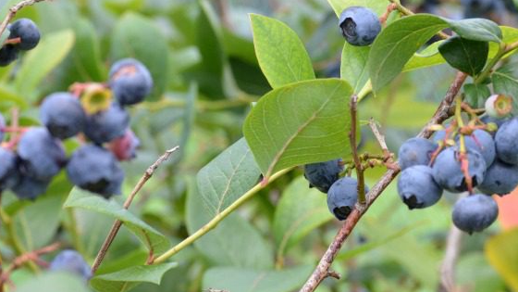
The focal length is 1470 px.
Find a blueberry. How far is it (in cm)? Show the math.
Location: (95, 171)
Opposite edges: (71, 156), (121, 186)
Apparent size = sqrt((121 - 71)^2 + (186 - 156)^2) = 58 px
Real size: about 1.6 cm
Distance from the camera = focal length * real size / apparent size = 1470 * 1.6 / 58 = 40.6 cm
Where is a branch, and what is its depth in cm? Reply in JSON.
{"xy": [334, 251], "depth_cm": 38.9}
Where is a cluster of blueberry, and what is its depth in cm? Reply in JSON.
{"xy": [48, 146], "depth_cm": 39.0}
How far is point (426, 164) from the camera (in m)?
0.396
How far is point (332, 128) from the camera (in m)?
0.392
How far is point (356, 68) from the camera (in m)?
0.419
